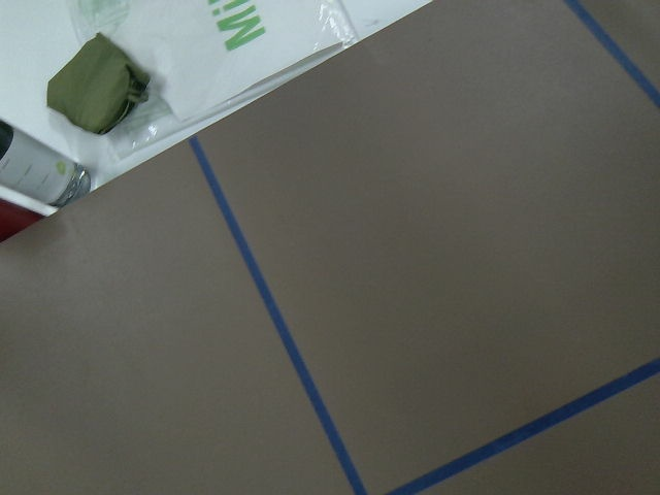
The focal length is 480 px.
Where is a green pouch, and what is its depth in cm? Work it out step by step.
Location: (99, 87)
Edges: (69, 119), (129, 58)
Apparent size = sqrt((129 - 69)^2 + (119 - 58)^2) = 86 px
Actual size: about 11.0 cm
Distance from the camera = focal length * actual size / apparent size = 480 * 11.0 / 86 = 61.4 cm
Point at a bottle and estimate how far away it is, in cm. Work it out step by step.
Location: (37, 172)
Edges: (23, 193), (48, 148)
Apparent size = sqrt((48 - 23)^2 + (193 - 148)^2) = 51 px
Actual size: about 5.9 cm
Distance from the camera = focal length * actual size / apparent size = 480 * 5.9 / 51 = 55.5 cm
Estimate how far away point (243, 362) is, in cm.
44.1
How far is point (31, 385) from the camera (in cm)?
47.2
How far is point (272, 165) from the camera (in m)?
0.480
